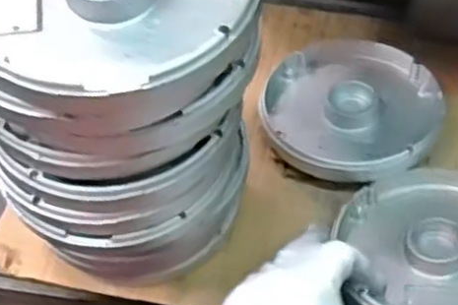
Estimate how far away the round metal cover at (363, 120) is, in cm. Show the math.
Edge pixels: (258, 111), (445, 111)
Real size ≈ 14.8 cm
Size in pixels = 445 - 258 = 187 px
Focal length ≈ 680 px
Depth = focal length × real size / size in pixels = 680 × 14.8 / 187 = 53.8 cm
